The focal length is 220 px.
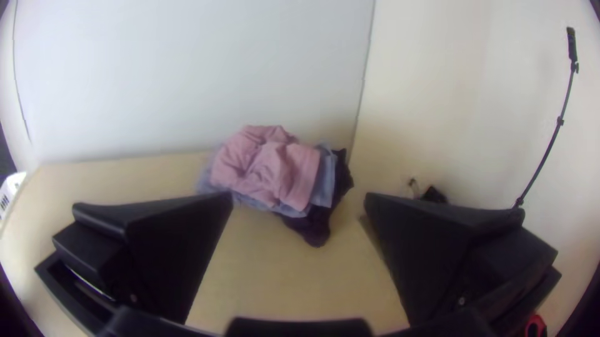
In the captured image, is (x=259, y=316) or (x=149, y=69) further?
(x=149, y=69)

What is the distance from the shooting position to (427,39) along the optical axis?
75.6 centimetres

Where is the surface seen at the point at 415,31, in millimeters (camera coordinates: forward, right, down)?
(728, 486, -475)

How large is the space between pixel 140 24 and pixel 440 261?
0.84 meters

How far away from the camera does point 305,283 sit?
29.5 centimetres

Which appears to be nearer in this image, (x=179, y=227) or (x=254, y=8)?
(x=179, y=227)

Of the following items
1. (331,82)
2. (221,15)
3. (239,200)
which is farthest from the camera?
(331,82)

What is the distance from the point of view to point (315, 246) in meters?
0.35

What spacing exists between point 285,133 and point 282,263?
0.885ft

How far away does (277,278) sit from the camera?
0.981 ft

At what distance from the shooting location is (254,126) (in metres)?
0.47

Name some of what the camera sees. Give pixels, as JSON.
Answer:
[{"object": "thin black pole", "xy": [550, 149]}]

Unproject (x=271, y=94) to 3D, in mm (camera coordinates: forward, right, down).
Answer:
(753, -104, -174)

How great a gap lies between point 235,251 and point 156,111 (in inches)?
23.50

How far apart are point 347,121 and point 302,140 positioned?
20.9 centimetres

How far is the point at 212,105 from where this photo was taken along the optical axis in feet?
2.31

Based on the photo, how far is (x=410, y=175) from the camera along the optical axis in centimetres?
125.6

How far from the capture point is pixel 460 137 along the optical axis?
3.790 ft
